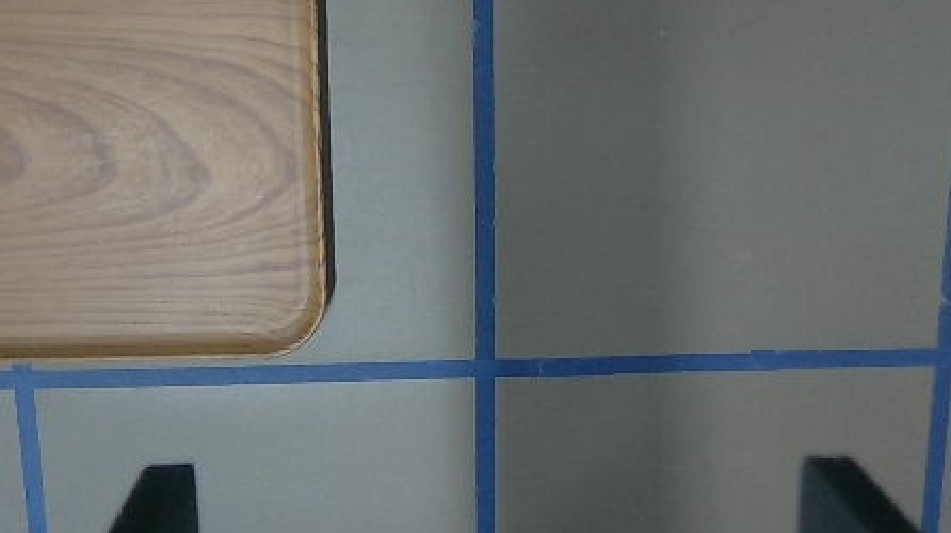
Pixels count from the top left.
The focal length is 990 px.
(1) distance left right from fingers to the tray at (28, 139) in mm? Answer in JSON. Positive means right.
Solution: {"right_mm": -206}
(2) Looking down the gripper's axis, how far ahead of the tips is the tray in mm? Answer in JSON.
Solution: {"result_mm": 336}
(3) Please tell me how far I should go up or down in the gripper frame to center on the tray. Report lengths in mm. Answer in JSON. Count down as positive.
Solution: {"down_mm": -18}
